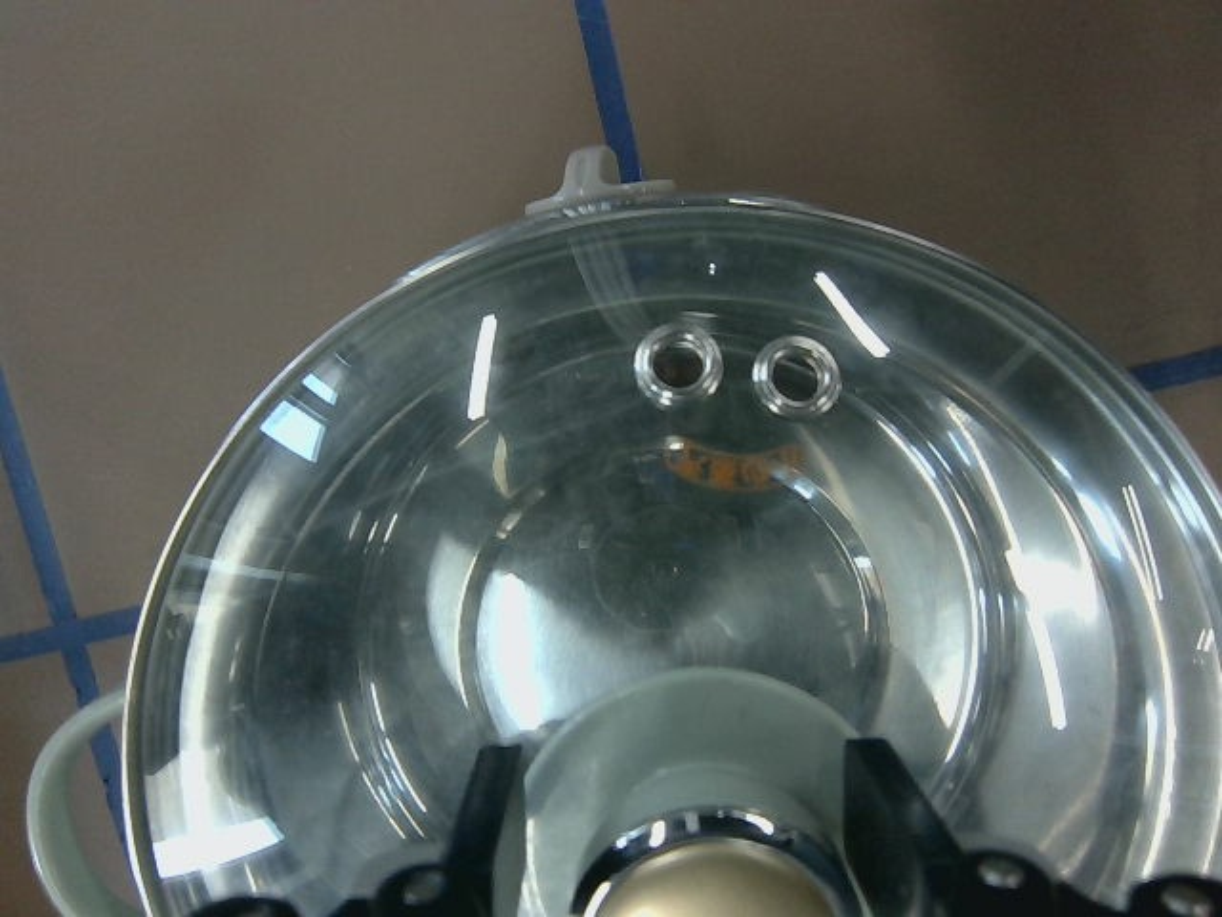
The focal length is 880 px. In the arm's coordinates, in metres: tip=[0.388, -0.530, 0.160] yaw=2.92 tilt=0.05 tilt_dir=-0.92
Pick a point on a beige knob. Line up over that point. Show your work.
Beige knob: at (722, 877)
Where the gripper would land: (682, 784)
Gap right in the image ≈ 0.005 m
Gap up in the image ≈ -0.002 m
Image right, in the arm's axes = (cos(yaw), sin(yaw)) = (cos(2.92), sin(2.92)) = (-0.976, 0.220)
Image up, in the arm's axes = (-sin(yaw), cos(yaw)) = (-0.220, -0.976)
Move = gap right × image right + gap up × image up = 0.005 × (-0.976, 0.220) + (-0.002) × (-0.220, -0.976) = (-0.004, 0.003) m
New position = tip + move = (0.388, -0.530) + (-0.004, 0.003) = (0.384, -0.527) m
Length of the move = √((-0.004)² + 0.003²) = 0.005 m
Lined up to begin with (within 0.02 m)? 0.005 < 0.02, so yes
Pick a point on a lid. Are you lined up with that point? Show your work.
Lid: at (625, 444)
Where the gripper would land: (682, 784)
Gap right in the image ≈ -0.014 m
Gap up in the image ≈ 0.057 m
Image right, in the arm's axes = (cos(yaw), sin(yaw)) = (cos(2.92), sin(2.92)) = (-0.976, 0.220)
Image up, in the arm's axes = (-sin(yaw), cos(yaw)) = (-0.220, -0.976)
Move = gap right × image right + gap up × image up = -0.014 × (-0.976, 0.220) + 0.057 × (-0.220, -0.976) = (0.001, -0.059) m
New position = tip + move = (0.388, -0.530) + (0.001, -0.059) = (0.389, -0.589) m
Length of the move = √(0.001² + (-0.059)²) = 0.059 m
Lined up (within 0.02 m)? 0.059 ≥ 0.02, so no
